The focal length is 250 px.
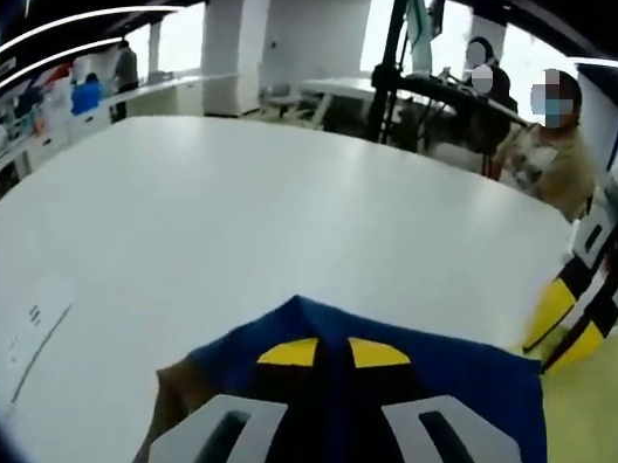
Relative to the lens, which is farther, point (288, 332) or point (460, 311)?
point (460, 311)

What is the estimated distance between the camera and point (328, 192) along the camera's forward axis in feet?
0.84

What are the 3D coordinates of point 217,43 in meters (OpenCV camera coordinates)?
(-1.542, -2.960, 2.916)

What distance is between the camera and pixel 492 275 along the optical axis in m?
0.17

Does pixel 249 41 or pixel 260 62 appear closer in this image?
pixel 249 41

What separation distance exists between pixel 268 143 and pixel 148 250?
0.26m

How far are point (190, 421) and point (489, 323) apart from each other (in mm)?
183

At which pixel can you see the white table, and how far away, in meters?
[240, 216], 0.212 meters

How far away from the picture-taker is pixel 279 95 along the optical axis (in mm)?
2736

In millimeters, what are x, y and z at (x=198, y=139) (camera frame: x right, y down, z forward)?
(-192, -156, 376)

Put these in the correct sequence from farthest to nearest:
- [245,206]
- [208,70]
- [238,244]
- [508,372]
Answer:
[208,70], [245,206], [238,244], [508,372]

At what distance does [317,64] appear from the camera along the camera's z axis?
363.8cm

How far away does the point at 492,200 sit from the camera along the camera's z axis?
11.52 inches

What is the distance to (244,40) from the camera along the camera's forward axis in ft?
9.38

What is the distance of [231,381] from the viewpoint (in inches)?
3.86

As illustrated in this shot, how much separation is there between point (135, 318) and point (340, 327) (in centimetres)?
12.7

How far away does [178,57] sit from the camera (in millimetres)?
3431

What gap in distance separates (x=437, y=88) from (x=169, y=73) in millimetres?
4295
